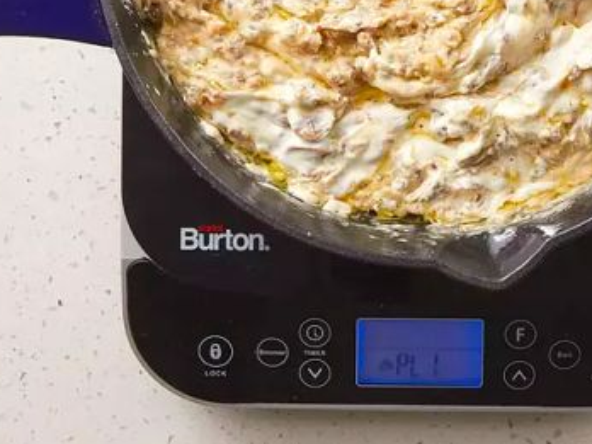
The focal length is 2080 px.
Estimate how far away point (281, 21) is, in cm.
99.8
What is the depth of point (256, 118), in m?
1.002
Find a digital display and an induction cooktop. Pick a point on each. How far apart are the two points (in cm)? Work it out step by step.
Digital display: at (419, 352), depth: about 109.6 cm
Induction cooktop: at (412, 317), depth: about 109.1 cm
Gap in the image plane: about 2.0 cm
Depth gap = 109.6 - 109.1 = 0.5 cm
Straight-line distance = sqrt(gap in the image plane^2 + depth gap^2) = sqrt(2.0^2 + 0.5^2) = 2.1 cm
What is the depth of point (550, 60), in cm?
99.9
